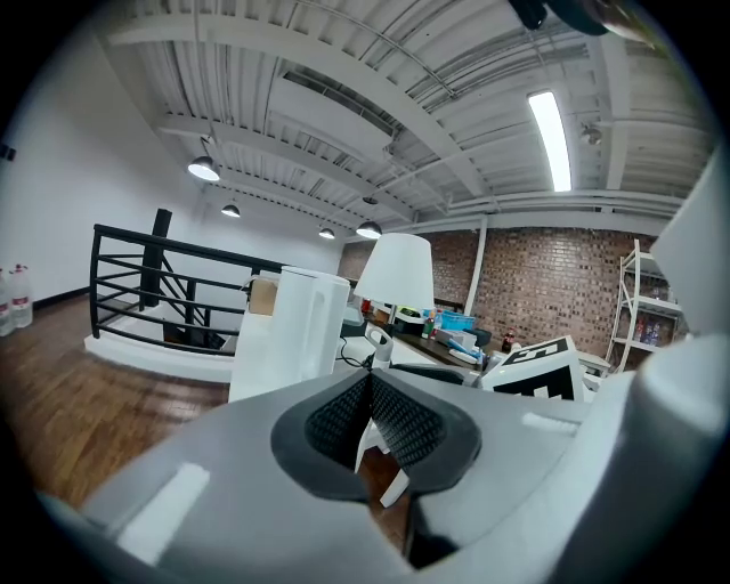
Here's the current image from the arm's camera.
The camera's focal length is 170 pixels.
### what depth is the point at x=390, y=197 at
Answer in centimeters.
Approximately 345.9 cm.

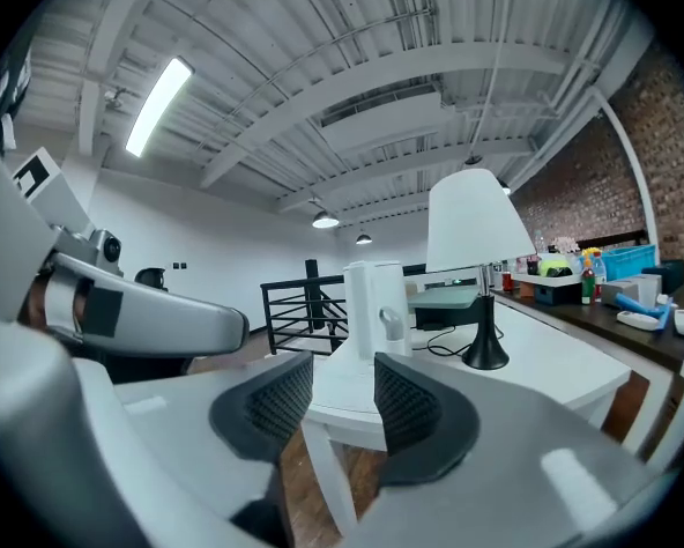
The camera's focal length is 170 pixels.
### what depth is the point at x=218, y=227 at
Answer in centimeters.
Approximately 257.8 cm.

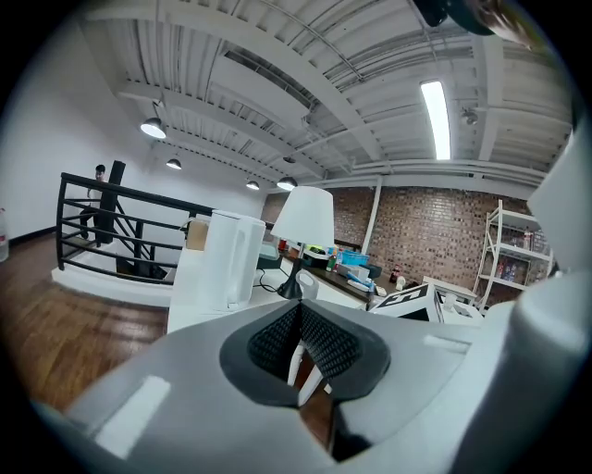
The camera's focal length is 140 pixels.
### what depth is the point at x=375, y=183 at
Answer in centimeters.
Approximately 276.0 cm.

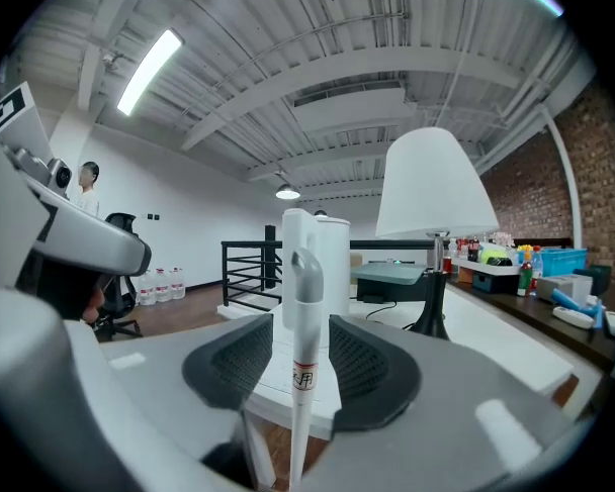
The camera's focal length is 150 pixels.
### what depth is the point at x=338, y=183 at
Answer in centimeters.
Approximately 453.1 cm.

